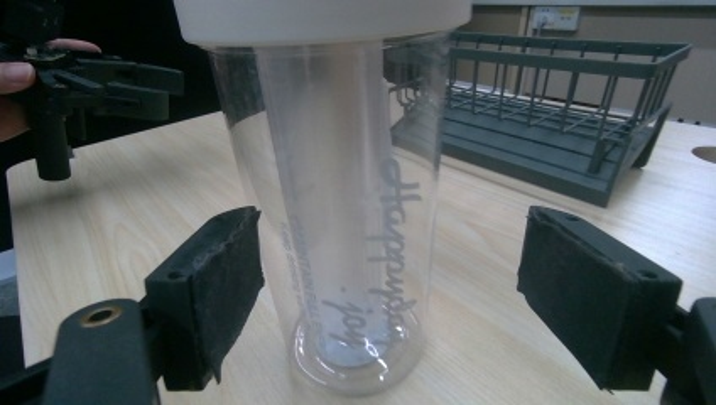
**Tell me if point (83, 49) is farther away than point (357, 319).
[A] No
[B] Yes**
B

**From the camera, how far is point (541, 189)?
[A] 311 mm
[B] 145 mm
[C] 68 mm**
A

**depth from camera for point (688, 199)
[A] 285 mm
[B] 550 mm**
A

